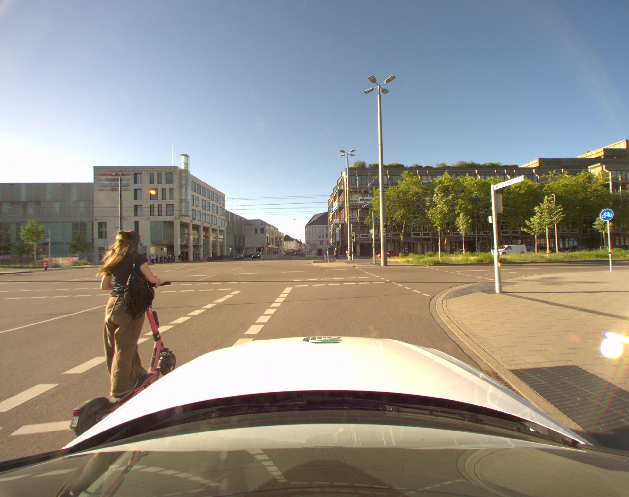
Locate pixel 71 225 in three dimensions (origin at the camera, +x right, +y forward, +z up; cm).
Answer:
(-5324, 5075, 466)

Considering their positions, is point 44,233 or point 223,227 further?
point 223,227

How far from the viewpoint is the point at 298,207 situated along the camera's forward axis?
77.1 ft

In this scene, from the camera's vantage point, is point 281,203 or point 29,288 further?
point 281,203

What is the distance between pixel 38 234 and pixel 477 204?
79735mm

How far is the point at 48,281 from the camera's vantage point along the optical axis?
1296 centimetres

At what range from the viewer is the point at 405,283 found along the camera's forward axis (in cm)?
1016

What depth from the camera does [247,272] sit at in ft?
50.7

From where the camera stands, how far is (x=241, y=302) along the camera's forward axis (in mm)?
6853

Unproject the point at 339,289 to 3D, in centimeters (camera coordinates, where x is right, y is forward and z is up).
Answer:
(79, 885, -157)

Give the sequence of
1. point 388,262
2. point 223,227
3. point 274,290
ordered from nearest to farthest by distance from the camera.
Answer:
point 274,290 → point 388,262 → point 223,227

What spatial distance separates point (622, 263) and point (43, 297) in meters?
32.8

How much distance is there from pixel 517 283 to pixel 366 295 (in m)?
6.86

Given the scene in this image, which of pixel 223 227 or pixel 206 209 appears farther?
pixel 223 227

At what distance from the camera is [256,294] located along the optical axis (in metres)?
8.16

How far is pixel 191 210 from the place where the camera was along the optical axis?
190ft

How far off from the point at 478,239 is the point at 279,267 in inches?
2262

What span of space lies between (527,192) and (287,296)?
5602 cm

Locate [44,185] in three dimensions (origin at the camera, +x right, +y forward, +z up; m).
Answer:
(-58.96, 50.47, 12.97)

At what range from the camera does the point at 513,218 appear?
44.6 m

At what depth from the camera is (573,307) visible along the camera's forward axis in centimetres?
553

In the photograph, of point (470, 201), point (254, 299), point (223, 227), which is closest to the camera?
point (254, 299)

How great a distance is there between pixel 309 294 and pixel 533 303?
613cm
